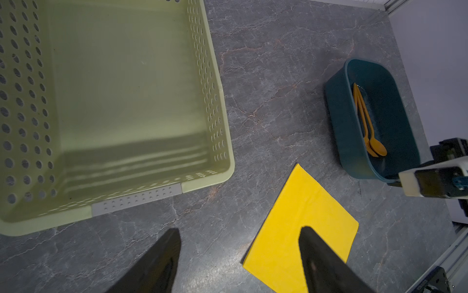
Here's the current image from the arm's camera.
Prompt: what's the forward distance to the green perforated basket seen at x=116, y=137 from the fingertips along the gripper's pointing direction
Answer in inches. Round it. Number only.
Response: 6

Prompt: How far apart sideways are the gripper tips and the green perforated basket, and in what direction (inches)? Round it.
Response: 7 left

